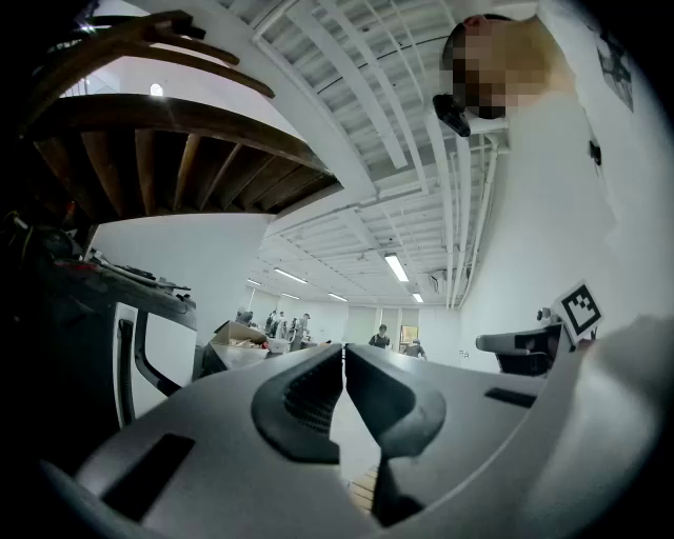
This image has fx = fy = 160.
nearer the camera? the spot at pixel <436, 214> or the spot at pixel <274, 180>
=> the spot at pixel <274, 180>
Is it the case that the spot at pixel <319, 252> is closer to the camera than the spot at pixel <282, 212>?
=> nope
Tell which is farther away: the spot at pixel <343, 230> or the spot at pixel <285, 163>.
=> the spot at pixel <343, 230>
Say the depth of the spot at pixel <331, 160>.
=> about 116 centimetres
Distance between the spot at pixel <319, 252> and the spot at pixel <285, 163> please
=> about 229 centimetres
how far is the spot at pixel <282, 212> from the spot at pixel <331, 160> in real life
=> about 116 centimetres
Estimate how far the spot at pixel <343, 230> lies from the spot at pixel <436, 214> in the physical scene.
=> about 136 centimetres
